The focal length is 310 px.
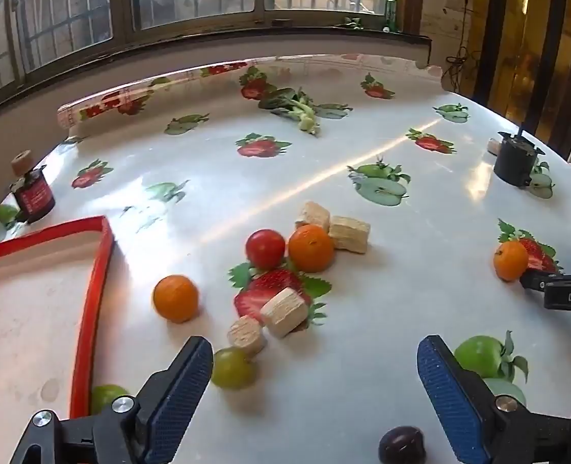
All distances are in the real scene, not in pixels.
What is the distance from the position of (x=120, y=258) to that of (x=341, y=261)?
0.224 m

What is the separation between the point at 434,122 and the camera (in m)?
0.490

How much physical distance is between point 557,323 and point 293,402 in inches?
9.25

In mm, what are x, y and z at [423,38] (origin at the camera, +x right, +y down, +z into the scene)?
(620, -933, 1177)

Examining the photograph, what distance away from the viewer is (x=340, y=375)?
0.192 metres

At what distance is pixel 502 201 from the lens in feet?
1.043

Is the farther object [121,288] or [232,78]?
[232,78]

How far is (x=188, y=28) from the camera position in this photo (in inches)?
45.69

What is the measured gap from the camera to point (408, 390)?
0.177m

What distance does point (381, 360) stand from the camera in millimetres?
196

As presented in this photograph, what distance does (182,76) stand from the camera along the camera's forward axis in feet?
1.711

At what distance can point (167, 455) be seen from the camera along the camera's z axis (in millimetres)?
65

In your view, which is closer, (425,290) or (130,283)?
(425,290)

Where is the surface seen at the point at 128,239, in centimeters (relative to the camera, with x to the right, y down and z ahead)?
(-17.4, 0.5, 31.8)

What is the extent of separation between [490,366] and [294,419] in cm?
14.6

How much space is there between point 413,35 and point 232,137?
1230mm

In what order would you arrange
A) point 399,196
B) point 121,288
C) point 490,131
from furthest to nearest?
point 490,131, point 399,196, point 121,288

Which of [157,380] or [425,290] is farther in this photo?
[425,290]

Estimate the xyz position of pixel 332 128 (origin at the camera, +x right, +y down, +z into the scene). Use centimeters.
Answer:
(7.2, -16.4, 47.5)

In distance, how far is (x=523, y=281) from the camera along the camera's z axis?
0.221 m

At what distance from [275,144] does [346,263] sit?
0.244m

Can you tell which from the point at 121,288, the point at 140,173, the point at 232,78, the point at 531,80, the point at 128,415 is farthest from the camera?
the point at 531,80

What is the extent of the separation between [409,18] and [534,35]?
574 millimetres
